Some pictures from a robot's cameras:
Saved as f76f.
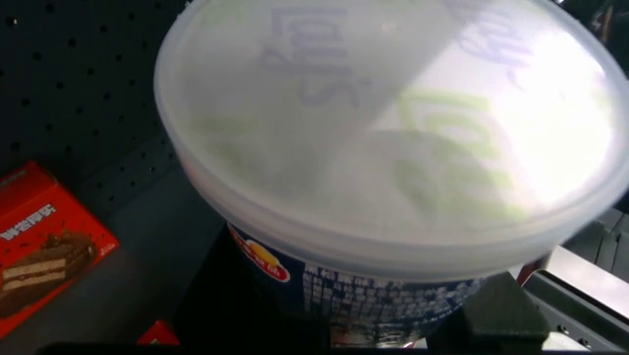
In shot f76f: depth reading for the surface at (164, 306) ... 28.8 cm
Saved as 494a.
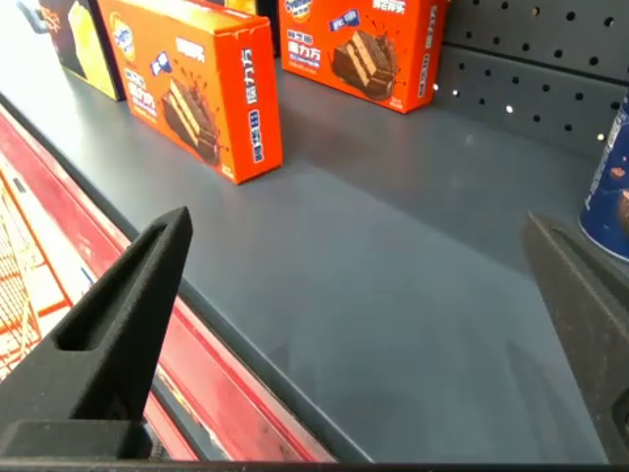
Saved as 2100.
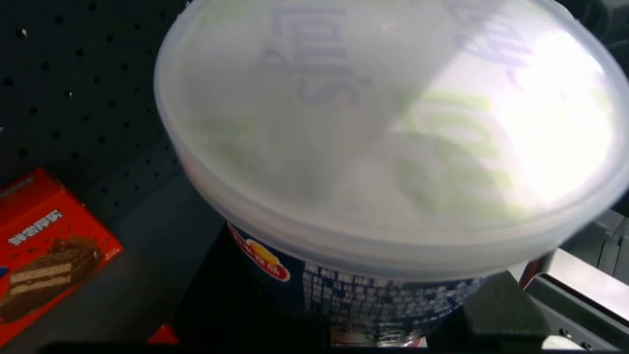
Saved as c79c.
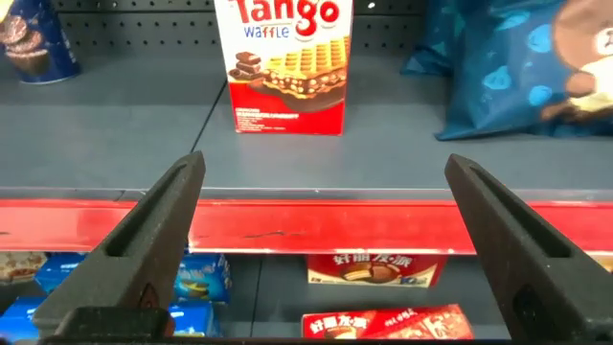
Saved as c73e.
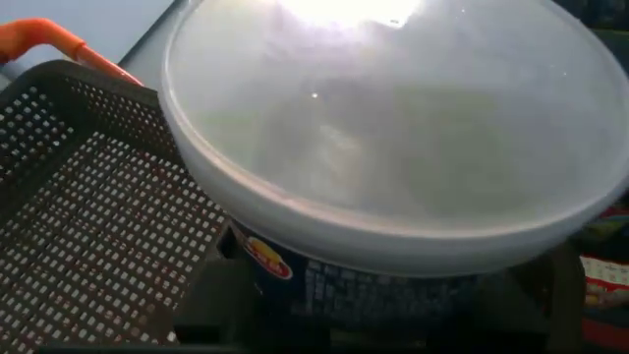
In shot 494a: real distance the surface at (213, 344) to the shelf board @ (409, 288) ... 10.7 cm
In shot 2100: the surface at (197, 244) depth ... 32.6 cm
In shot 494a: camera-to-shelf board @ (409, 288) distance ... 23.5 cm
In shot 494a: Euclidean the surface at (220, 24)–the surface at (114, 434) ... 26.0 cm
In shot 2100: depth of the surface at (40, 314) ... 26.9 cm
